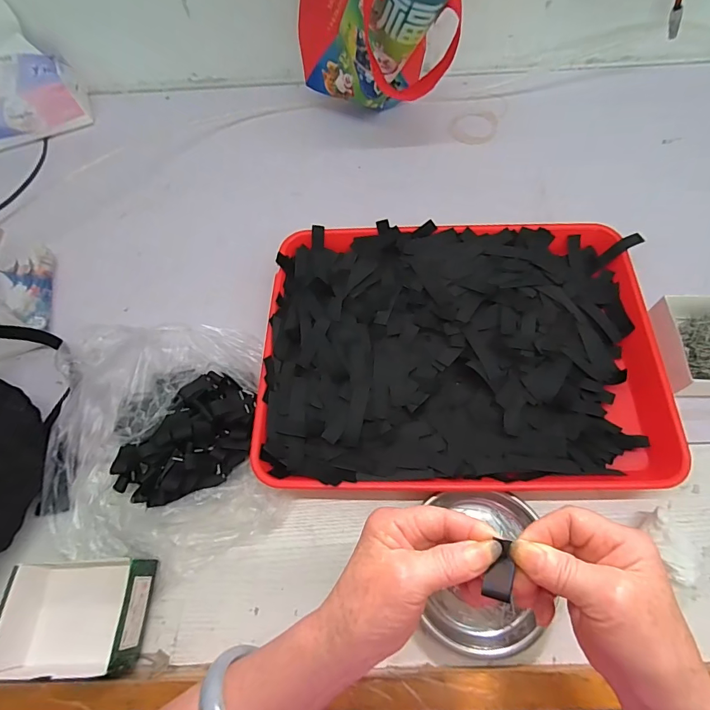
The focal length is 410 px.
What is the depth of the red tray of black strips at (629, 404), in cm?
44.4
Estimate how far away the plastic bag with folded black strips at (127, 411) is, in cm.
40.9
